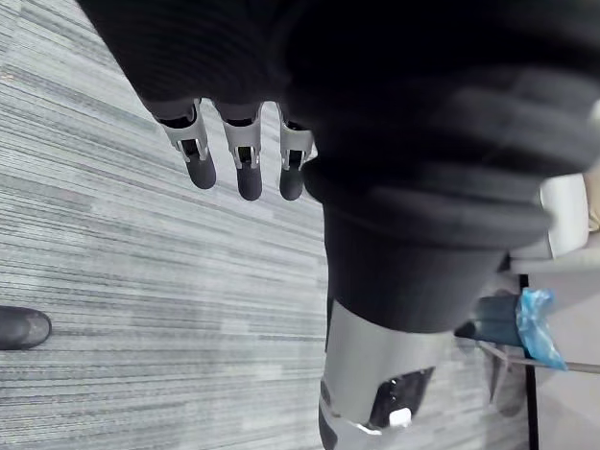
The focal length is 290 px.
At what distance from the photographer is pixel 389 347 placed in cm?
7.2

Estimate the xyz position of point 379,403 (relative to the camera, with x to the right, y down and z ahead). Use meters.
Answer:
(0.022, 0.048, 0.077)

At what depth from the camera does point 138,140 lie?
59.9 cm

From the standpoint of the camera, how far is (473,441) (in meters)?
1.281

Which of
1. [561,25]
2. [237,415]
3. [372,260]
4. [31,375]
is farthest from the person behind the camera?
[237,415]

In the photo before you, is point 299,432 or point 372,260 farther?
point 299,432

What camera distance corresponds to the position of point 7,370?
0.434 meters

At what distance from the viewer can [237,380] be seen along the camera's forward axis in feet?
2.126

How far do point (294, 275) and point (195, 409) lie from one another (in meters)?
0.370

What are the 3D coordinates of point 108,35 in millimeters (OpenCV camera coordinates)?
(-44, -43, 68)

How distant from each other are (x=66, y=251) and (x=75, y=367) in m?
0.197

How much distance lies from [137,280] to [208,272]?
137 mm

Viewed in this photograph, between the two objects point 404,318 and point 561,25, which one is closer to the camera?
point 561,25

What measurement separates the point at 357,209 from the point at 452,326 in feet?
0.136

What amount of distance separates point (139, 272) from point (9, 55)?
42.6 cm

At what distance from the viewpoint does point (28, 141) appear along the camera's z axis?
496mm

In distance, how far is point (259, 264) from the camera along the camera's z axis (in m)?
0.724

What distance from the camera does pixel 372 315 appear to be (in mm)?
70

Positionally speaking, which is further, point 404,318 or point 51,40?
point 51,40

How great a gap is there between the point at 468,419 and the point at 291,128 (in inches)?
65.95

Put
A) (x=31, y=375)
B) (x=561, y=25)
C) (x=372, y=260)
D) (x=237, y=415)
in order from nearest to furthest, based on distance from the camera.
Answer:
1. (x=561, y=25)
2. (x=372, y=260)
3. (x=31, y=375)
4. (x=237, y=415)

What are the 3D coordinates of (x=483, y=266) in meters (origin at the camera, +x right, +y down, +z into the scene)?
(0.042, 0.010, 0.066)

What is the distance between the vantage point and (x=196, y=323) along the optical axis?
0.612 metres
